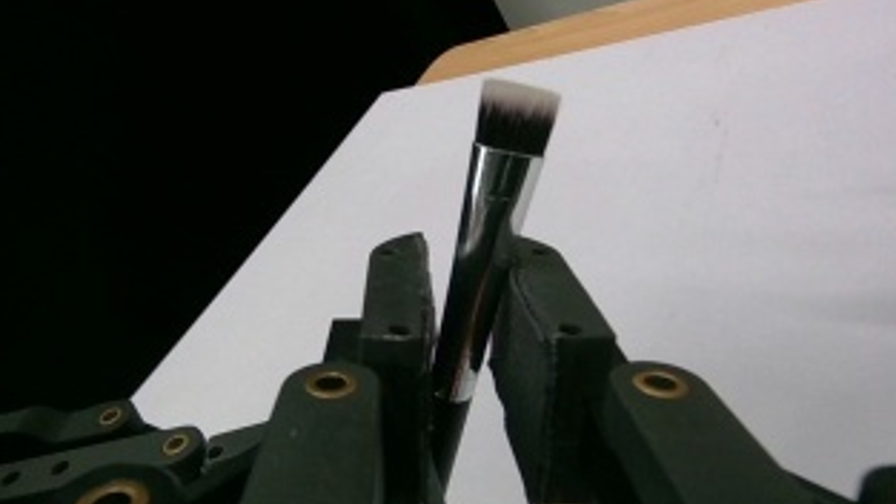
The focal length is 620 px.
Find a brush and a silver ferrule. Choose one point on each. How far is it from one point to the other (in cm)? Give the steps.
Brush: at (516, 115), depth ≈ 8.1 cm
Silver ferrule: at (505, 170), depth ≈ 8.5 cm
Difference in the image plane ≈ 0.7 cm
Depth difference = 8.5 - 8.1 = 0.4 cm
Distance = sqrt(difference in the image plane^2 + depth difference^2) = sqrt(0.7^2 + 0.4^2) = 0.8 cm
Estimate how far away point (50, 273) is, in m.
1.120
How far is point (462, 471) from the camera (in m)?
0.262
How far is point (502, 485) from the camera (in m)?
0.246
